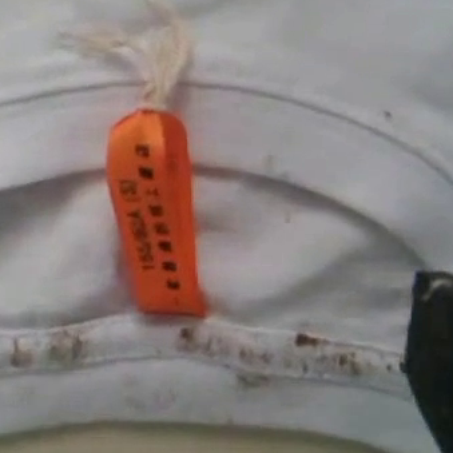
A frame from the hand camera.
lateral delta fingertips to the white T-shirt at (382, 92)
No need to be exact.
Close to 5 cm to the right.
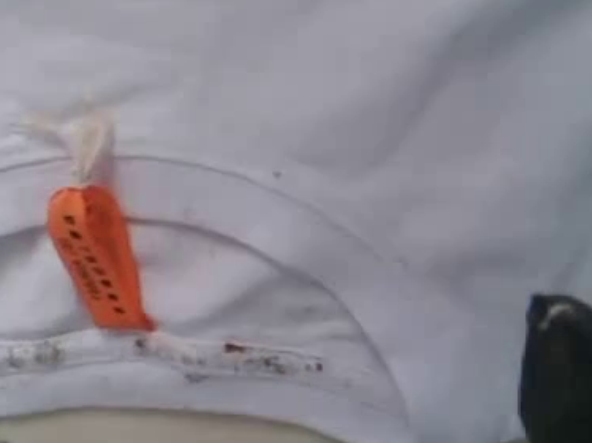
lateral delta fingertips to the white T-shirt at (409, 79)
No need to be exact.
Close to 5 cm to the right.
